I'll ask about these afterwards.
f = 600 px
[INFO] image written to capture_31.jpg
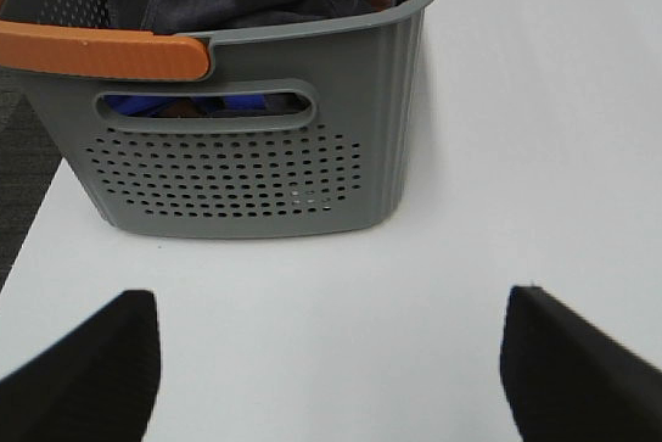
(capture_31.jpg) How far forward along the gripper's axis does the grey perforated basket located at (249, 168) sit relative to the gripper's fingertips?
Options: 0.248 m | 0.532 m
0.248 m
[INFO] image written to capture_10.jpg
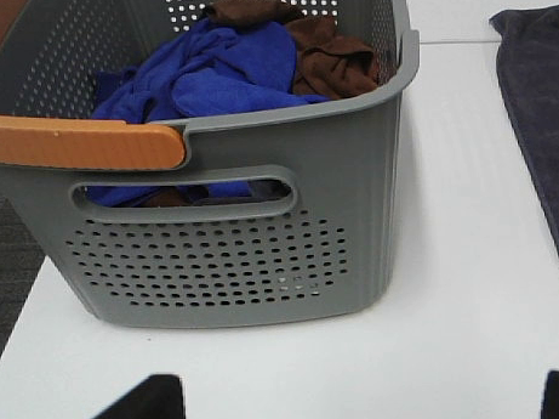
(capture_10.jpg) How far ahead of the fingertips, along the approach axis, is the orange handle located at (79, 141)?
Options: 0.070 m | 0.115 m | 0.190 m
0.190 m
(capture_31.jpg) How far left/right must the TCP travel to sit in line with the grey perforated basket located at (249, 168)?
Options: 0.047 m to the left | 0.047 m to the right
0.047 m to the left
